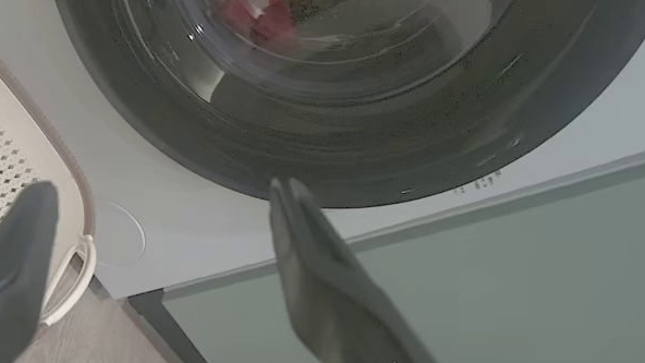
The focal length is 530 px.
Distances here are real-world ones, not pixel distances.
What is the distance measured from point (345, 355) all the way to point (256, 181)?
19.27 inches

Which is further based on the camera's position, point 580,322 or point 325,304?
point 580,322

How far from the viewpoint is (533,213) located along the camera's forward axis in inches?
25.33

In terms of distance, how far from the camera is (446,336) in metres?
0.76

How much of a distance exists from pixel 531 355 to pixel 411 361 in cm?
77.2

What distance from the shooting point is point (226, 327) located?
2.539 feet

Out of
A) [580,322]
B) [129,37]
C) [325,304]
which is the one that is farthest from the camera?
[580,322]

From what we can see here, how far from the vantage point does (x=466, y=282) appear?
704 mm

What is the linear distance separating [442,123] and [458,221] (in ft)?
0.52

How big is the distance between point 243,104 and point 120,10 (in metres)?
0.15

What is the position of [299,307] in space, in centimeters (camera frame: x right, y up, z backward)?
(-0.4, -2.0, -8.7)

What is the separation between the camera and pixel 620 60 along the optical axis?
489mm

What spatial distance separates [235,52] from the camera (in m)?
0.55

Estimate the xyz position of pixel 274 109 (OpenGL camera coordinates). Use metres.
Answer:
(-0.049, 0.074, -0.551)

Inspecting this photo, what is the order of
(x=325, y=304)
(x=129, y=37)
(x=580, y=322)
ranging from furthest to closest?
(x=580, y=322) > (x=129, y=37) > (x=325, y=304)

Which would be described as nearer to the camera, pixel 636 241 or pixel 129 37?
pixel 129 37

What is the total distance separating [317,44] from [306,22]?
0.03 meters

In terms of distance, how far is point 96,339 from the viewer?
0.72 meters

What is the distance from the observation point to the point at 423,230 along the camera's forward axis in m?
0.67

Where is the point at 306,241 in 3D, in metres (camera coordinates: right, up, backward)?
(-0.003, -0.010, -0.088)

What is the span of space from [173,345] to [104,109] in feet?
1.49

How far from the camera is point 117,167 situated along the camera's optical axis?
1.983ft
